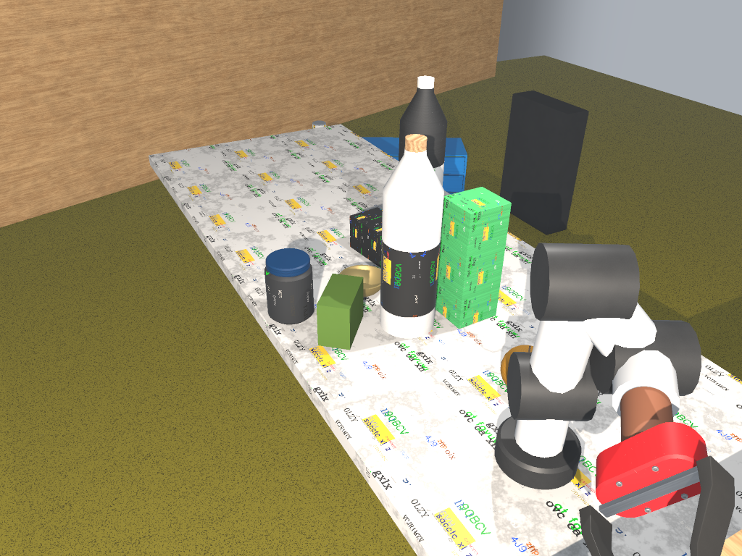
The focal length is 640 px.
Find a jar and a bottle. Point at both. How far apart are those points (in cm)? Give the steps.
Jar: pixel (289, 286), depth ~ 99.3 cm
Bottle: pixel (411, 243), depth ~ 92.2 cm
Difference in the image plane ~ 19.3 cm
Depth difference = 99.3 - 92.2 = 7.1 cm
Total distance = sqrt(difference in the image plane**2 + depth difference**2) = sqrt(19.3**2 + 7.1**2) = 20.6 cm
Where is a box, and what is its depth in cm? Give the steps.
Position in the image: (471, 255)
Edges: (467, 325), (478, 187)
Apparent span = sqrt((478 - 467)**2 + (325 - 187)**2) = 138 px
Physical span ~ 22.0 cm
Depth = focal length * physical span / apparent span = 640 * 22.0 / 138 = 102.0 cm
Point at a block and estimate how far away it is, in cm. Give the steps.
Position in the image: (340, 311)
Edges: (338, 347), (340, 274)
Apparent span = sqrt((340 - 338)**2 + (347 - 274)**2) = 73 px
Physical span ~ 11.7 cm
Depth = focal length * physical span / apparent span = 640 * 11.7 / 73 = 102.6 cm
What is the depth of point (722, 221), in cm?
351.4
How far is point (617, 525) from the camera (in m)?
0.72
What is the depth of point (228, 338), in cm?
256.9
